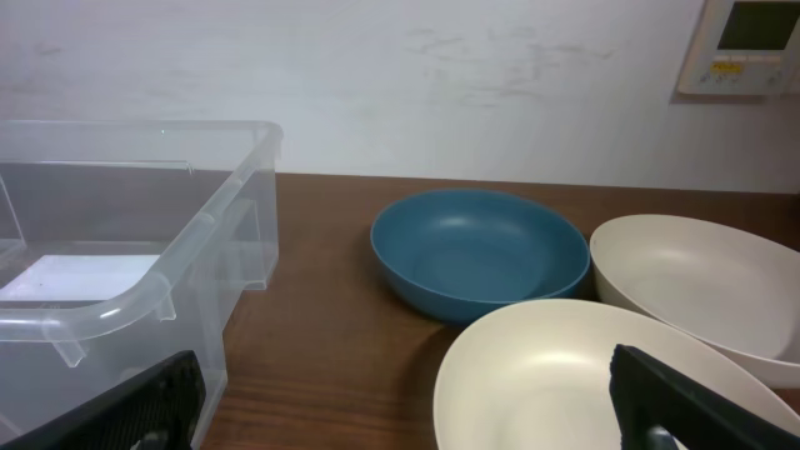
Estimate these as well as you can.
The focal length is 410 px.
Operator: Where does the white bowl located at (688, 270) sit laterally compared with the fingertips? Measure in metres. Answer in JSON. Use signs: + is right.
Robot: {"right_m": 0.297}
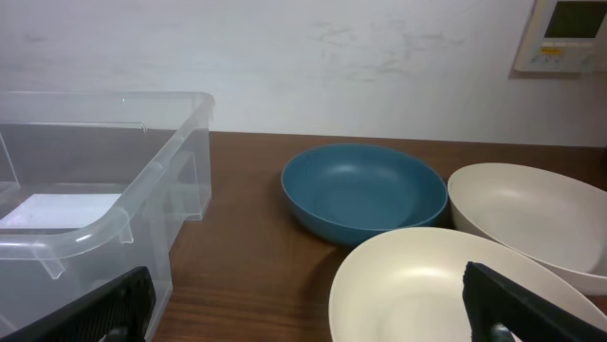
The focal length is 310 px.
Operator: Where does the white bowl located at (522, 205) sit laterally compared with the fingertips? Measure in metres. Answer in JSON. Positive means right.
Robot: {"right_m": 0.297}
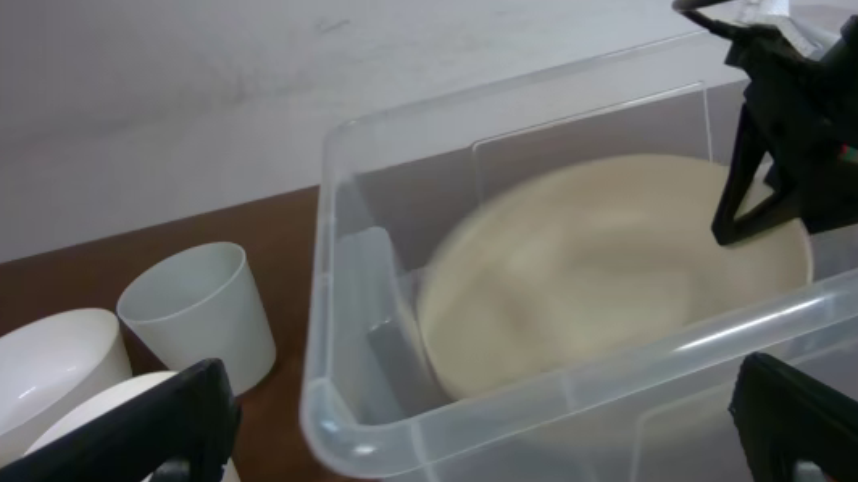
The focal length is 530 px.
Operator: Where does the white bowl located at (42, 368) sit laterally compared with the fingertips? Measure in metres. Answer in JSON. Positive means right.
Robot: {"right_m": -0.318}
